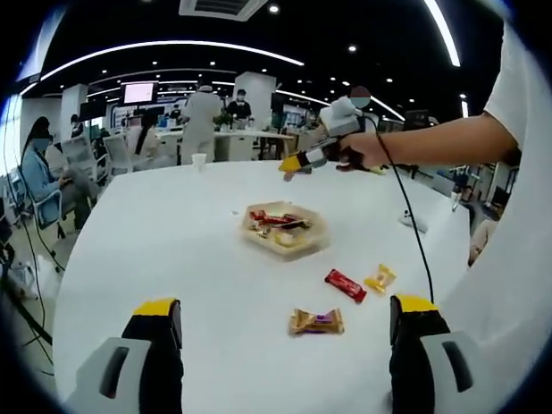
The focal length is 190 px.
(1) Let me know the depth of point 201,157. Roughly is fine.
Solution: ~0.8 meters
(2) Can the camera see the counter right now? (yes/no)
Solution: yes
